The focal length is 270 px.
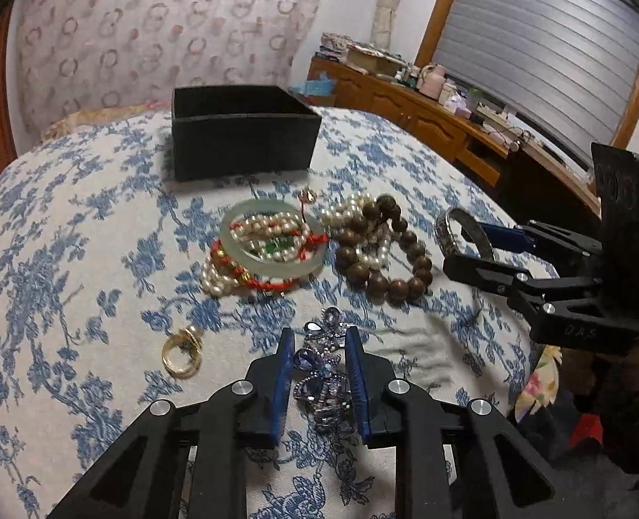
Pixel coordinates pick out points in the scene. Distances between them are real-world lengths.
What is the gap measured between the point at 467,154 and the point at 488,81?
739mm

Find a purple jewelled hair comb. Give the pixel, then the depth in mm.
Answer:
(323,380), 115 mm

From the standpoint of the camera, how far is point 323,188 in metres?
0.243

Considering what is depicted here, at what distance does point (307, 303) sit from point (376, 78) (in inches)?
71.39

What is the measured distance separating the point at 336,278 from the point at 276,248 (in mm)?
42

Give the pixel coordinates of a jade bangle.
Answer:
(272, 243)

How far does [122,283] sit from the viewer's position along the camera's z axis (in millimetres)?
129

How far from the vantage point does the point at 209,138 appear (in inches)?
7.31

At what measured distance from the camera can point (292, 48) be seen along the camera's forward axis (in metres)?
1.688

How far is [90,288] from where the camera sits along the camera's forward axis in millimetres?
119

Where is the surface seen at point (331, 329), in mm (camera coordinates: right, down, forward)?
(6, 36, 136)

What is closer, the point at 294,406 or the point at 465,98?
the point at 294,406

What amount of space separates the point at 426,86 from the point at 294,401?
1857mm

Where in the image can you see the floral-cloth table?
(77, 241)

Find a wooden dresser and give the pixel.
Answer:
(432, 112)

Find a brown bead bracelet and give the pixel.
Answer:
(383, 250)

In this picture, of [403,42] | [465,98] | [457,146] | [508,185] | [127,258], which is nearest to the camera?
[127,258]

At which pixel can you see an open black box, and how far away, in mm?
(243, 132), 197 mm

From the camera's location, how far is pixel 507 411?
126mm

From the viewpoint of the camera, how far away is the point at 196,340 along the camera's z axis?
0.119 metres

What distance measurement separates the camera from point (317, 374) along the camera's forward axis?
11.8 cm

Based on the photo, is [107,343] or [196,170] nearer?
[107,343]

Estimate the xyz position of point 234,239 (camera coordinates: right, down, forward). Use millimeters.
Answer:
(-52, -12, 160)
